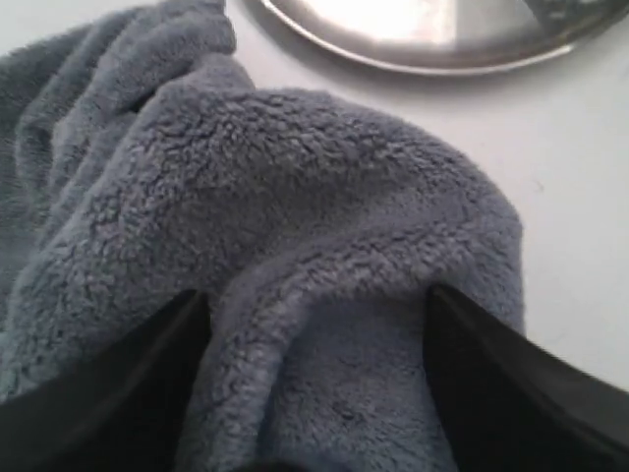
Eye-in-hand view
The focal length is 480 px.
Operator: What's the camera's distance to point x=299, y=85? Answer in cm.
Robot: 26 centimetres.
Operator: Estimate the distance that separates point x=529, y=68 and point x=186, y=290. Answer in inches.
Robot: 9 inches.
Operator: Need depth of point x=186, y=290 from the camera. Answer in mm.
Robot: 118 millimetres.
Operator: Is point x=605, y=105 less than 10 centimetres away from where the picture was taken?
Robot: No.
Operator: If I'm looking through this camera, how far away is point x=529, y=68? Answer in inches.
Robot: 10 inches.
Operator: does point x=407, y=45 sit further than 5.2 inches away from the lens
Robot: Yes.
